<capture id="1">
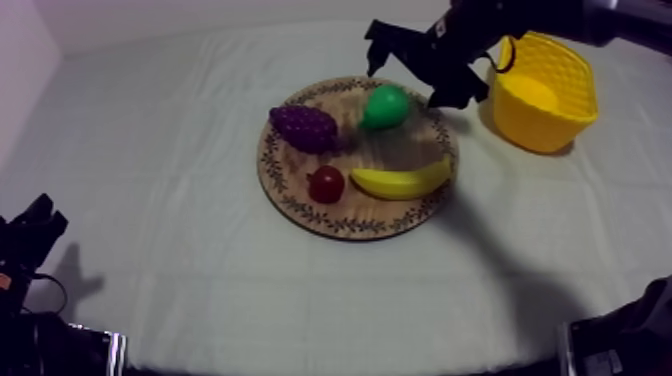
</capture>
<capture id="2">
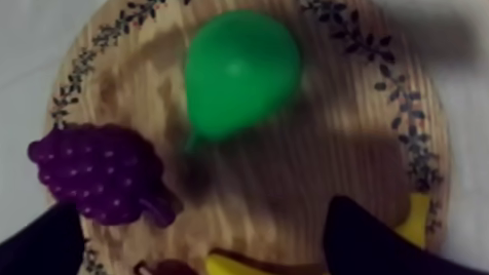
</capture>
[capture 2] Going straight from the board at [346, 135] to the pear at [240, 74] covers 3.1 inches.
